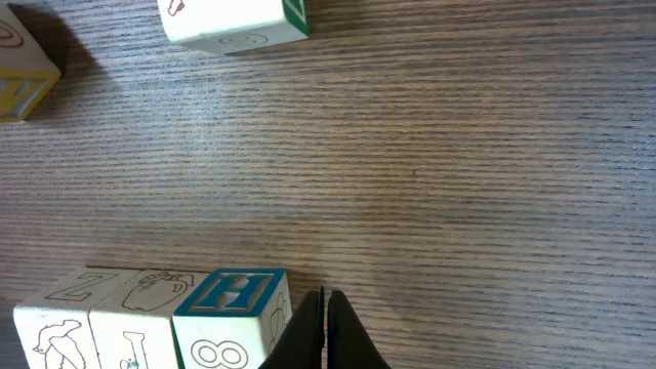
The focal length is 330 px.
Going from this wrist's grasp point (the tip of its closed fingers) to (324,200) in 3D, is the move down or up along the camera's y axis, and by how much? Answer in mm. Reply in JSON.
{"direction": "up", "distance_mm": 29}

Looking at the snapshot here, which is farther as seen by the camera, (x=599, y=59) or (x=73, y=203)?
(x=73, y=203)

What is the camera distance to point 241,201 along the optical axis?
12.2cm

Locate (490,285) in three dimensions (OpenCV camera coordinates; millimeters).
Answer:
(58, 35, 115)

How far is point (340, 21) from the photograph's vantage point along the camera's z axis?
0.101m

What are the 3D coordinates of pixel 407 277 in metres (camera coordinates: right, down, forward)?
(0.030, 0.034, 0.119)

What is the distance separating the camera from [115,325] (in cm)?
10.7

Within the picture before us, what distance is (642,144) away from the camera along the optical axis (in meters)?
0.096

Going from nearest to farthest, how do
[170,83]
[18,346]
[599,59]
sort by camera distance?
[599,59], [170,83], [18,346]

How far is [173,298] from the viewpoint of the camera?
114mm

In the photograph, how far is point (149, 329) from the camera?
0.345 ft

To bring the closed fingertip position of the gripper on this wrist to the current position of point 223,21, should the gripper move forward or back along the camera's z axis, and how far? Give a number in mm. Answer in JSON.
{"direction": "back", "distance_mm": 18}

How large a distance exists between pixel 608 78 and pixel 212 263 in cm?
14.4

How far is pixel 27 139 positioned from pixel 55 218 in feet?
0.109

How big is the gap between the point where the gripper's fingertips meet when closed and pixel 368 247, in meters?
0.031

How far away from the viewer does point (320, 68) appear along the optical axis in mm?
105

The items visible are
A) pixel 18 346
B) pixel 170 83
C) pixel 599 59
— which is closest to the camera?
pixel 599 59

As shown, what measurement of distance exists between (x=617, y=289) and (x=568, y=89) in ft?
0.224

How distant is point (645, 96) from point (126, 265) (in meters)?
0.189

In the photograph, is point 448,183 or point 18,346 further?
point 18,346

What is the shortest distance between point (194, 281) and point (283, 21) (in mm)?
98

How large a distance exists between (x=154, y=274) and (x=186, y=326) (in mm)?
39

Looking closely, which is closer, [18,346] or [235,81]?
[235,81]

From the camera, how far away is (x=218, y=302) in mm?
108

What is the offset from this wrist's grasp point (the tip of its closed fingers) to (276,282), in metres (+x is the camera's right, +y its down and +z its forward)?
(-0.017, 0.000, 0.023)

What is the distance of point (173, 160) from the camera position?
0.122m

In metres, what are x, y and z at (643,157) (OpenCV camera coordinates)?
(0.094, -0.008, 0.097)
